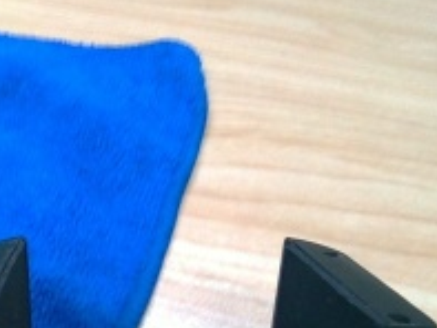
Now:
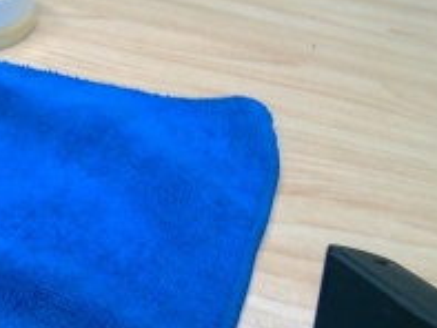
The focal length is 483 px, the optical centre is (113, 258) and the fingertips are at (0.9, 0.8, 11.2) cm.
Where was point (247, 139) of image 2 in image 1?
[173, 83]
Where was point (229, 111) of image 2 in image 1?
[155, 56]
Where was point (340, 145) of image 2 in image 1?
[272, 84]
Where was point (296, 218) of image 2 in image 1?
[225, 159]
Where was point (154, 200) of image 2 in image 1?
[72, 149]
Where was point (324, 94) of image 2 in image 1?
[257, 35]
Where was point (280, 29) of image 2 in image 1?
out of view
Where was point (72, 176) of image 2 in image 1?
out of view
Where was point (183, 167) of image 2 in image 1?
[103, 113]
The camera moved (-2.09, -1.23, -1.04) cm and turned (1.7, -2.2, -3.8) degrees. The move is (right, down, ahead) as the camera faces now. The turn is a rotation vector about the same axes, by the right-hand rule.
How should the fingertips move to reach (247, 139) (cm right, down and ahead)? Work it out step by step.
In image 1: (173, 83)
Lens distortion: small
Without the rotation = (173, 83) rotated by (-1.7, 2.2, 3.8) degrees = (202, 103)
Parallax in x = 202 - 247 = -45 px
Pixels from centre = 202 - 113 = 89 px
Depth = (focal length * move right - pixels from centre * move ahead) / parallax = (483 * (-2.09) - 89 * (-1.04)) / (-45) = (-1009.47 - (-92.56)) / (-45) = -916.91 / (-45) = 20.4 cm
Right of the camera = (x - centre x) * depth / focal length = (247 - 113) * 20.4 / 483 = 5.7 cm
Down from the camera = (y - centre y) * depth / focal length = (139 - 258) * 20.4 / 483 = -5.0 cm
Offset = (right, down, depth) - fingertips = (5.7, -5.0, 20.4) - (0.9, 0.8, 11.2) = (4.8, -5.8, 9.2) cm
Would the fingertips close on that exact spot? no
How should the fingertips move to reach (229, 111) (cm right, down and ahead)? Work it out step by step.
In image 1: (155, 56)
Lens distortion: small
Without the rotation = (155, 56) rotated by (-1.7, 2.2, 3.8) degrees = (186, 76)
Parallax in x = 186 - 229 = -43 px
Pixels from centre = 186 - 113 = 73 px
Depth = (focal length * move right - pixels from centre * move ahead) / parallax = (483 * (-2.09) - 73 * (-1.04)) / (-43) = (-1009.47 - (-75.92)) / (-43) = -933.55 / (-43) = 21.7 cm
Right of the camera = (x - centre x) * depth / focal length = (229 - 113) * 21.7 / 483 = 5.2 cm
Down from the camera = (y - centre y) * depth / focal length = (111 - 258) * 21.7 / 483 = -6.6 cm
Offset = (right, down, depth) - fingertips = (5.2, -6.6, 21.7) - (0.9, 0.8, 11.2) = (4.3, -7.4, 10.5) cm
Would the fingertips close on that exact spot? no
